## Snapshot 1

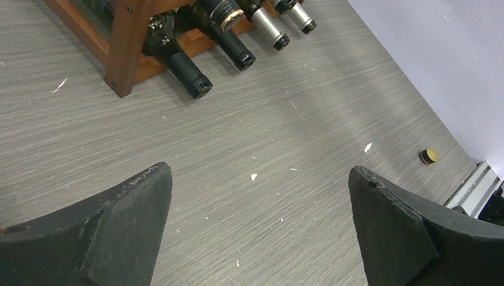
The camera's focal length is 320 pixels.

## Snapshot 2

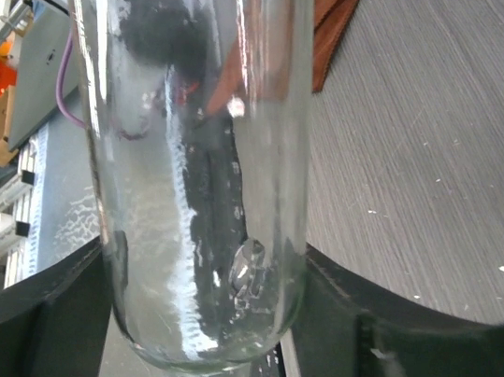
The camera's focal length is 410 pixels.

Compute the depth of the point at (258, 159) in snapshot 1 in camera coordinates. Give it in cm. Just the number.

42.1

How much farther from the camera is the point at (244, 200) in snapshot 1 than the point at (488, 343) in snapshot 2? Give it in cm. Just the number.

33.6

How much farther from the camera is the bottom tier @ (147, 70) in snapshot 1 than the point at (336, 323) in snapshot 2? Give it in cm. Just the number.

29.5

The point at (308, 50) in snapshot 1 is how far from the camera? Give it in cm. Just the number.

59.2

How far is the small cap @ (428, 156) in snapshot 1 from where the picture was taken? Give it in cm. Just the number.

57.1

